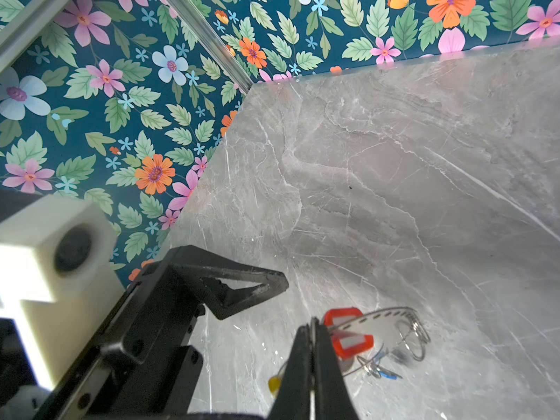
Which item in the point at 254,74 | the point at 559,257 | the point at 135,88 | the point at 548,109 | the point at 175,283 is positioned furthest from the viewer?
the point at 254,74

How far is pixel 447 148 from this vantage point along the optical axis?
0.31 m

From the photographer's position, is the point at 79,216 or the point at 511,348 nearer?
the point at 79,216

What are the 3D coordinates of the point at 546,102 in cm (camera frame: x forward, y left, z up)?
(25.8, -34.7, 13.2)

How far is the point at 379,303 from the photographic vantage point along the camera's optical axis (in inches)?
11.51

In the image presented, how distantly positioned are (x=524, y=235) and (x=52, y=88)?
83.3 centimetres

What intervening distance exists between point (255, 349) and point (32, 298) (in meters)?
0.32

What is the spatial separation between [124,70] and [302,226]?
0.57 meters

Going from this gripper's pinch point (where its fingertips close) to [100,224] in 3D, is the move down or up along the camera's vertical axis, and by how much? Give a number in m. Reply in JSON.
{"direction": "up", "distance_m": 0.041}

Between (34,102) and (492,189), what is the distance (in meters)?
0.81

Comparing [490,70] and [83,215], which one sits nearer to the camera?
[83,215]

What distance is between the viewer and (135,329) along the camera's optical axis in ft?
0.47

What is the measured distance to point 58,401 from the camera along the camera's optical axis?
124 millimetres

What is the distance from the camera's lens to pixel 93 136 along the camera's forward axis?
601 mm

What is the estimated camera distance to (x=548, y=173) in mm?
232

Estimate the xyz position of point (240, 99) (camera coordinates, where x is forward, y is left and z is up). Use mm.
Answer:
(826, 127, 357)

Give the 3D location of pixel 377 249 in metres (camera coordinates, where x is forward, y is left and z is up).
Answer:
(0.319, -0.140, -0.052)

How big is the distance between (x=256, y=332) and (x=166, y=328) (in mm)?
250

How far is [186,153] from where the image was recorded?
2.436 ft

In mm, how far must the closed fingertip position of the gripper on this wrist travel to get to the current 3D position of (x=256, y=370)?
319

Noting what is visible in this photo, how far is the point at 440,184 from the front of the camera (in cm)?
30.0

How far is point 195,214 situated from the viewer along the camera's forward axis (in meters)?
0.63

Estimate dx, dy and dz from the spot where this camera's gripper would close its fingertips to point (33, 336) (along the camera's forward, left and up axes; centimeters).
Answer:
(1.8, 11.2, -0.1)

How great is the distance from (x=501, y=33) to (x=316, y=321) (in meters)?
0.52

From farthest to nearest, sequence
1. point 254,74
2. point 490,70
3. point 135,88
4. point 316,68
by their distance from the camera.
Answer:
1. point 254,74
2. point 135,88
3. point 316,68
4. point 490,70

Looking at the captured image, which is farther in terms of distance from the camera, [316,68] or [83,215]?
[316,68]

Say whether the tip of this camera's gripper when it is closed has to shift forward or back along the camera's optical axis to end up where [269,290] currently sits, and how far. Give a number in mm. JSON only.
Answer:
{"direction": "forward", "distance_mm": 73}
